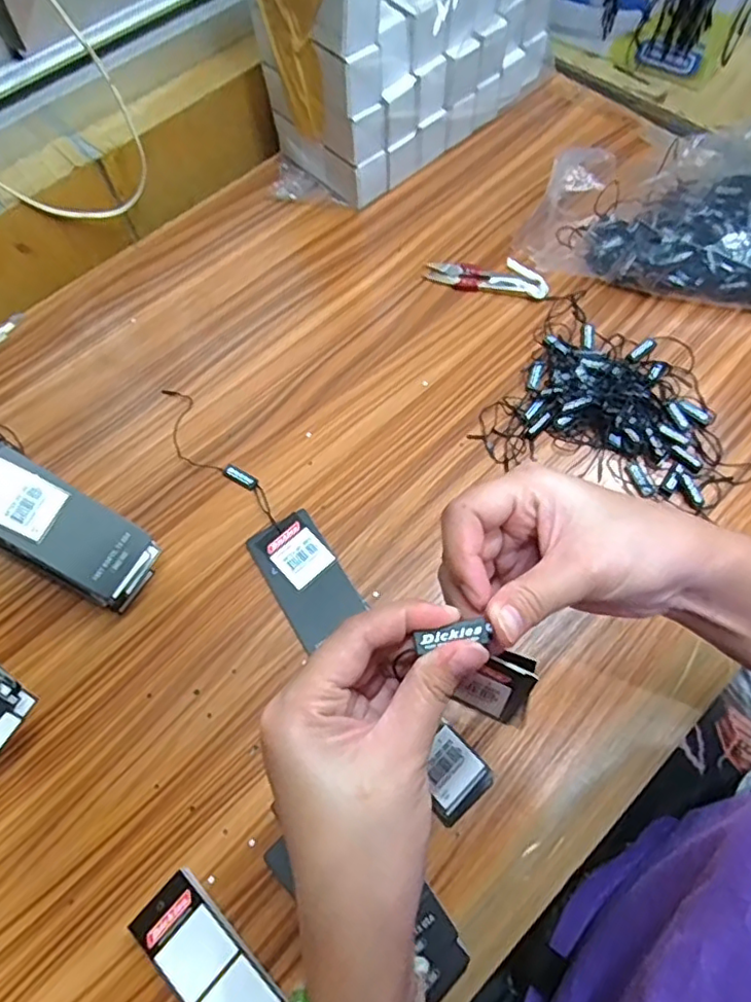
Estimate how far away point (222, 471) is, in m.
0.467
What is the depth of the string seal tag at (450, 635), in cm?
22.6
